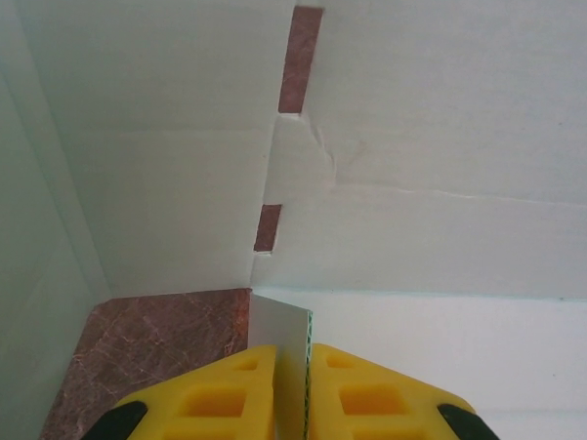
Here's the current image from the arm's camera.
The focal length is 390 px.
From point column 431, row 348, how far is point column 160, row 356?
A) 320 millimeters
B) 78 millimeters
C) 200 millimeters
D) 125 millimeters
D) 125 millimeters

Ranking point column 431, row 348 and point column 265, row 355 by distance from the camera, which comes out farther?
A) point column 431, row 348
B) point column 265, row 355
A) point column 431, row 348

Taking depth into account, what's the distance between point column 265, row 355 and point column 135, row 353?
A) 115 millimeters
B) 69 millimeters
A) 115 millimeters

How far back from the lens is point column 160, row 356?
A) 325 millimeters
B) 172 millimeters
B) 172 millimeters

